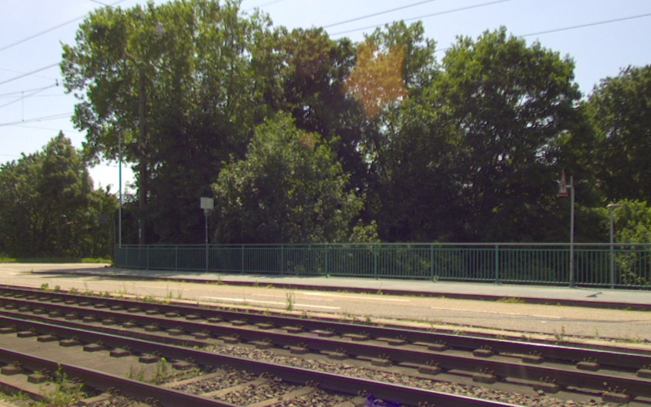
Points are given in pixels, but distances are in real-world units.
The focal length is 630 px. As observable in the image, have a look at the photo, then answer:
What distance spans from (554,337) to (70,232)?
226 ft

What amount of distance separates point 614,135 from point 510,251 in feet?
56.1

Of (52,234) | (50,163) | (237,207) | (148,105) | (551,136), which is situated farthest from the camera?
(52,234)

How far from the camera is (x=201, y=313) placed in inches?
478

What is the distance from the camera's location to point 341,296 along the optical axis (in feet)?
55.1

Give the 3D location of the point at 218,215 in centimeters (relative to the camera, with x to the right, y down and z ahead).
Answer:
(-590, 66, 3430)

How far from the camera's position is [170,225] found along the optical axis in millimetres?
36575

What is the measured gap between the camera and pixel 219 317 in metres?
11.6

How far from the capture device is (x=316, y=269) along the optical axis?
28.2m

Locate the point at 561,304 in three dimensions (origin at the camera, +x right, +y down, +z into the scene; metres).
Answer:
(5.58, 2.34, 14.96)

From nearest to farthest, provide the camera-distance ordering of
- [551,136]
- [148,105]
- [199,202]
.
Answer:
[199,202] < [148,105] < [551,136]

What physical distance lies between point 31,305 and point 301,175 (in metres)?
16.3

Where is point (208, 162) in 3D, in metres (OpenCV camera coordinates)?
(-6.71, -2.26, 35.65)

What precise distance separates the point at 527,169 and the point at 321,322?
28.2 m

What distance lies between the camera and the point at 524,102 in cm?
3846

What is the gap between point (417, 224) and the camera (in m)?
42.0

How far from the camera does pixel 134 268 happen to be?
111 feet

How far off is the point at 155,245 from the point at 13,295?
81.0 feet

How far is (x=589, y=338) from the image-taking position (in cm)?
834

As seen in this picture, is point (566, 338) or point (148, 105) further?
point (148, 105)

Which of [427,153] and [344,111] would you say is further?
[344,111]

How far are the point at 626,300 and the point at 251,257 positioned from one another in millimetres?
21632

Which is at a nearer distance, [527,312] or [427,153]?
[527,312]
